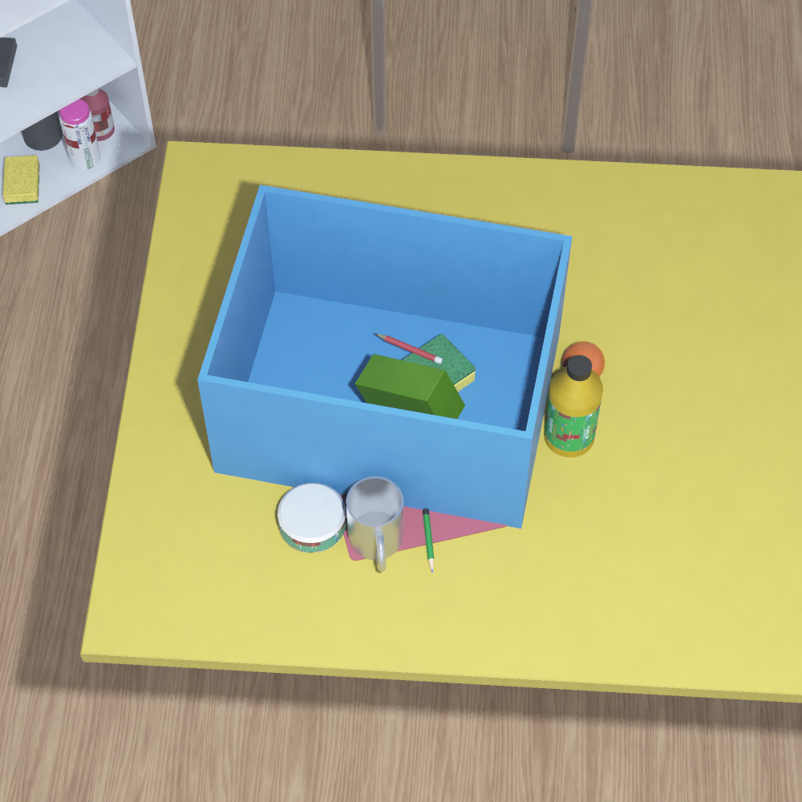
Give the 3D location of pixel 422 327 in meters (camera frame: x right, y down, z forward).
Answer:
(0.029, -0.099, 2.427)

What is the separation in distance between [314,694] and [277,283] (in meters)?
0.849

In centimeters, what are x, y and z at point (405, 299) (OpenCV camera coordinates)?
(0.6, -13.6, 241.1)

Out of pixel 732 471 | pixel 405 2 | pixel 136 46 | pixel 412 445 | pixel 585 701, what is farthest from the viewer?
pixel 405 2

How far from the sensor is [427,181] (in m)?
2.565

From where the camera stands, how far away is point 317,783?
9.549ft

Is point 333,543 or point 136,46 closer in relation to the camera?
point 333,543

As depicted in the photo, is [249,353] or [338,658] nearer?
[338,658]

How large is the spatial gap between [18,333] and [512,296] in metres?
1.339

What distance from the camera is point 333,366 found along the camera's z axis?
239.5cm

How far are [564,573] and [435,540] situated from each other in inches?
6.53

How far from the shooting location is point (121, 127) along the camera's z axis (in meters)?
3.631

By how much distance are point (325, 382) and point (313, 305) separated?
0.417 feet

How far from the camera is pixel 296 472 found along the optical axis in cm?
226.7

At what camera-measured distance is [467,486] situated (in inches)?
86.82

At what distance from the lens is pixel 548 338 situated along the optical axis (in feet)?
7.073

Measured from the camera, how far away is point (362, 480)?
2.201 metres

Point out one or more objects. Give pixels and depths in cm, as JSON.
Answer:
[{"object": "can", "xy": [312, 517], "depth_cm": 223.4}, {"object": "bottle", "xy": [573, 408], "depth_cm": 222.4}]
